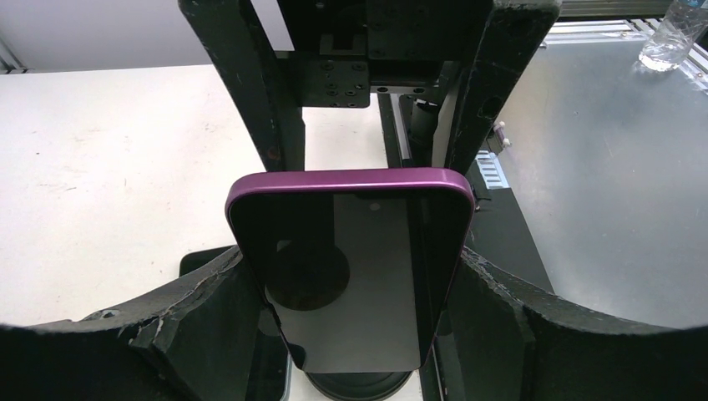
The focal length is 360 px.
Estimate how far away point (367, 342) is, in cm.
15.6
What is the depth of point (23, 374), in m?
0.045
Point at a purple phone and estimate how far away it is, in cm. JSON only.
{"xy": [350, 234], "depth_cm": 11.1}
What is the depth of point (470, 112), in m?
0.140
